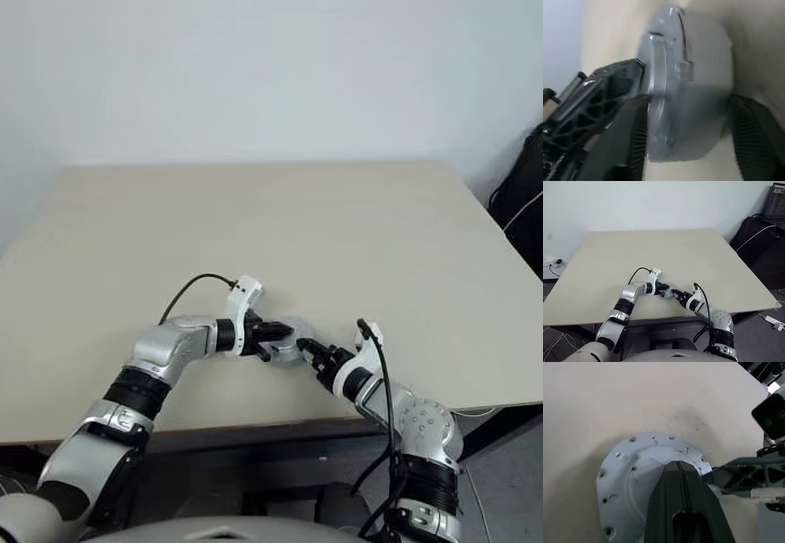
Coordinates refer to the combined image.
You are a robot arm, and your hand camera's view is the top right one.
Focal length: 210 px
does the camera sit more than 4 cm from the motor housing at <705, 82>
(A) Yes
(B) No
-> A
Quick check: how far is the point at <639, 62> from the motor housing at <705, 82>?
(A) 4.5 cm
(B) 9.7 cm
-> A
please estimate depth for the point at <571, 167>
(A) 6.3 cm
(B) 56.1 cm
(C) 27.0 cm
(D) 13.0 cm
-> D
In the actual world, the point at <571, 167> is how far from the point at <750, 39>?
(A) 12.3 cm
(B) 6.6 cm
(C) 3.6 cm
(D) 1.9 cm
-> A
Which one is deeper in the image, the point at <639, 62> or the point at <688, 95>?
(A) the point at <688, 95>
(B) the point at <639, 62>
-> B
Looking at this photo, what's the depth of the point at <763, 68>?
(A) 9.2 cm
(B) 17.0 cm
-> A
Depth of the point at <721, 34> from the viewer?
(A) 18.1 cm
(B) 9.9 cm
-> B
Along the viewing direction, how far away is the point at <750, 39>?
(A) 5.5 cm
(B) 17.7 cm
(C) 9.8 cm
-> C
